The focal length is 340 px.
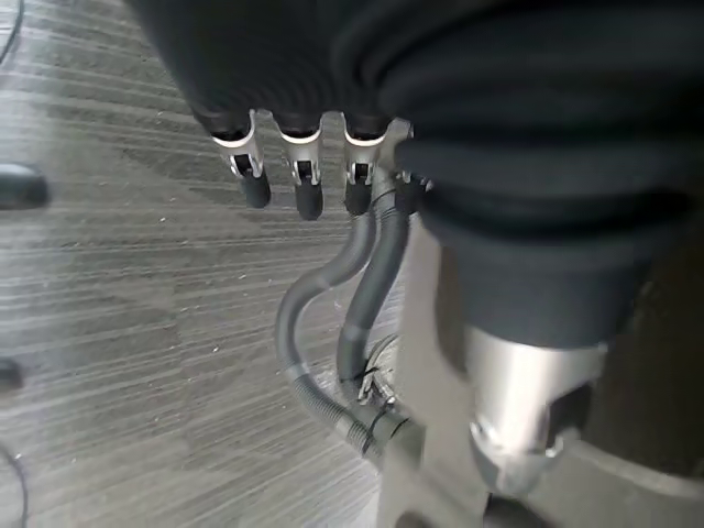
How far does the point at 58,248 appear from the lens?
0.539 m

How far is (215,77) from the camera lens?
70 mm

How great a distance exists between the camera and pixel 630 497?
0.135m

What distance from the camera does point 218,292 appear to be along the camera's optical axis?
0.723m

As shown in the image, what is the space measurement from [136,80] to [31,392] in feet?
1.770

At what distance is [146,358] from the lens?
66.7 cm

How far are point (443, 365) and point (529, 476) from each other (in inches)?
4.60

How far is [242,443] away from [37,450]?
405mm

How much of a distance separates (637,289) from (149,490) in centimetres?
96.6

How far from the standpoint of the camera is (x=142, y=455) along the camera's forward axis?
2.344 feet

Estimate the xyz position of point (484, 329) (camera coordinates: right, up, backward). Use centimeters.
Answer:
(2.7, -1.0, -7.4)

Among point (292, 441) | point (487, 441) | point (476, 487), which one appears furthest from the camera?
point (292, 441)

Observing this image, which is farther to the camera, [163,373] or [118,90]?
[163,373]

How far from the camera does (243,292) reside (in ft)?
2.488

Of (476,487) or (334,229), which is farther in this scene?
(334,229)

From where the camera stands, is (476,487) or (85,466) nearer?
(476,487)

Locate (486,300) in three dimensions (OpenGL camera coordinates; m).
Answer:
(0.026, -0.004, -0.070)

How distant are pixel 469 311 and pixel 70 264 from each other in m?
0.686

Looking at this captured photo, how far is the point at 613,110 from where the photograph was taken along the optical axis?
46 millimetres

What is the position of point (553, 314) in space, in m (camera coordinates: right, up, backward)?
(0.036, -0.006, -0.063)

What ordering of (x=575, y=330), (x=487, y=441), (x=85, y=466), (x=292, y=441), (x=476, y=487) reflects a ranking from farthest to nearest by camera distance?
1. (x=292, y=441)
2. (x=85, y=466)
3. (x=476, y=487)
4. (x=487, y=441)
5. (x=575, y=330)

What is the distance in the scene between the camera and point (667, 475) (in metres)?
0.127

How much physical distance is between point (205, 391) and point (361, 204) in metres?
0.746
